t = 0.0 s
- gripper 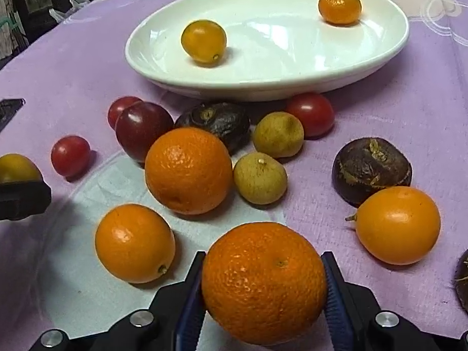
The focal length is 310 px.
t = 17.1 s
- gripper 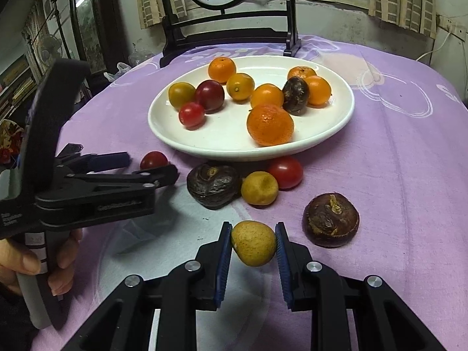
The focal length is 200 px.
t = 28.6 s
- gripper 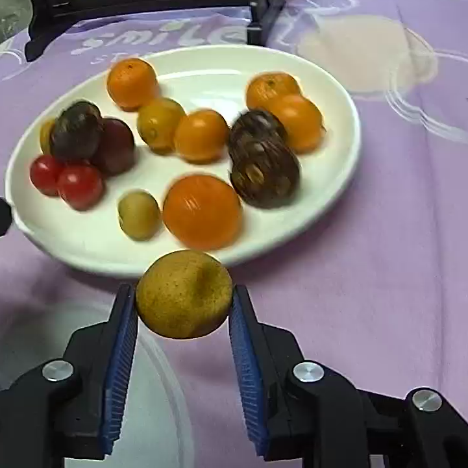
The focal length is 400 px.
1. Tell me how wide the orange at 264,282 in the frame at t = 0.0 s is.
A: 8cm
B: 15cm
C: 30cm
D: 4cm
D
